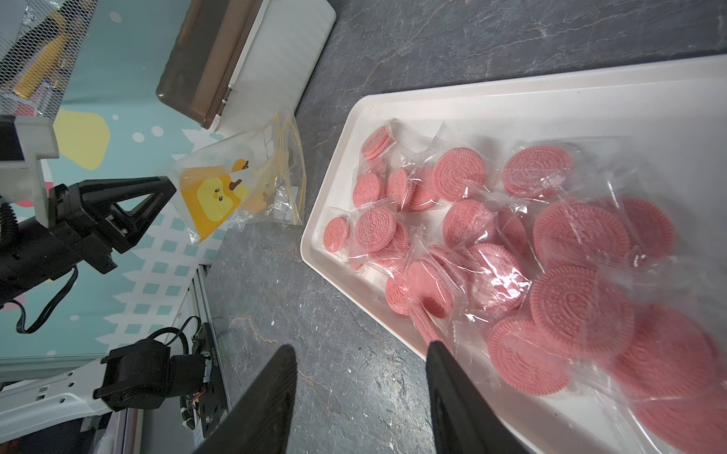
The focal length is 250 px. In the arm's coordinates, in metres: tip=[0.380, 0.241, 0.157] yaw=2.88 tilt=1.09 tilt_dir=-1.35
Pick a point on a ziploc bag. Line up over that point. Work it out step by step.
Ziploc bag: at (241, 180)
Going straight down, the gripper lands at: (479, 357)
Offset right in the picture ≈ -0.276 m
Offset up in the picture ≈ 0.216 m
Picture right, in the arm's axes = (cos(yaw), sin(yaw)) = (cos(2.88), sin(2.88)) = (-0.966, 0.259)
Picture up, in the arm's axes = (-sin(yaw), cos(yaw)) = (-0.259, -0.966)
Move = offset right × picture right + offset up × picture up = -0.276 × (-0.966, 0.259) + 0.216 × (-0.259, -0.966) = (0.211, -0.280) m
New position = tip + move = (0.380, 0.241) + (0.211, -0.280) = (0.591, -0.039) m
Distance to move = √(0.211² + (-0.280)²) = 0.351 m
Already lined up (within 0.02 m)? 0.351 ≥ 0.02, so no
